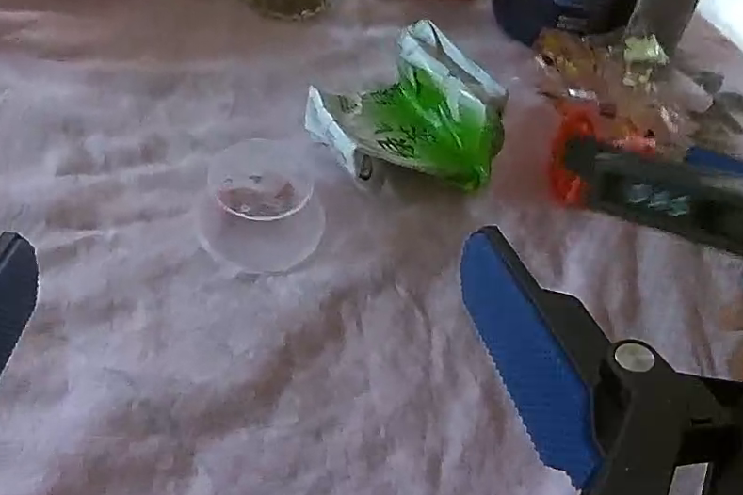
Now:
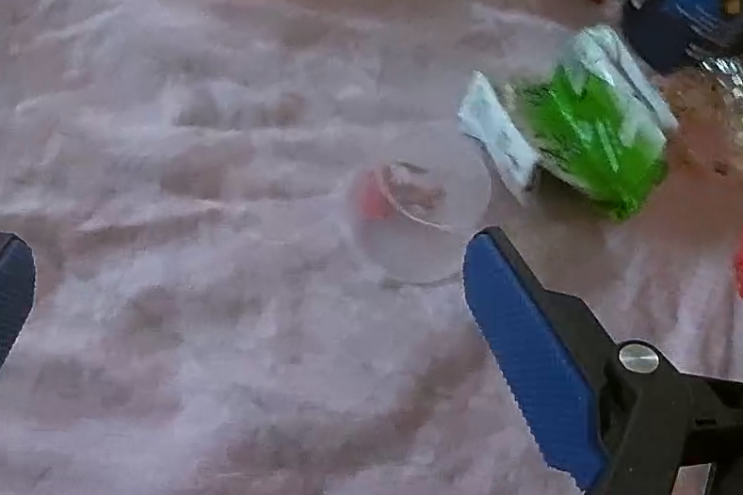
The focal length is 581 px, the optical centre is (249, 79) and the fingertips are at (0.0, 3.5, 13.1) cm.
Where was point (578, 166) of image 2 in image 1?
[427, 150]
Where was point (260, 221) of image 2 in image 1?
[128, 241]
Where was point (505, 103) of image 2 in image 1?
[345, 108]
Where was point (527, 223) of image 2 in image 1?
[379, 209]
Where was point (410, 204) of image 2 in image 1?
[258, 209]
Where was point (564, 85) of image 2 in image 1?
[406, 81]
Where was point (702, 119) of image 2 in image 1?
[587, 80]
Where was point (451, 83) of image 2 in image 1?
[299, 101]
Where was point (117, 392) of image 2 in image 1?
[18, 384]
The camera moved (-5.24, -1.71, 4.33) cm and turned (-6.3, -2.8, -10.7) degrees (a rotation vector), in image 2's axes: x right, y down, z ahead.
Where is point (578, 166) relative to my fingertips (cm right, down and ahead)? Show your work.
Match in image 1: (427, 150)
Lens distortion: too large to triangulate
Estimated depth ≈ 22.2 cm
Right of the camera ≈ 14.3 cm
Down from the camera ≈ 3.8 cm
From the fingertips = (right, down, depth) − fingertips = (14.3, 3.8, 22.2) − (0.0, 3.5, 13.1) = (14.3, 0.3, 9.1) cm
Is that point where the fingertips would close? no
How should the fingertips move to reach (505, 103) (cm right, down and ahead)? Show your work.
Match in image 1: (345, 108)
Lens distortion: too large to triangulate
Estimated depth ≈ 25.0 cm
Right of the camera ≈ 11.8 cm
Down from the camera ≈ 1.1 cm
From the fingertips = (right, down, depth) − fingertips = (11.8, 1.1, 25.0) − (0.0, 3.5, 13.1) = (11.8, -2.4, 11.9) cm
Is that point where the fingertips would close? no
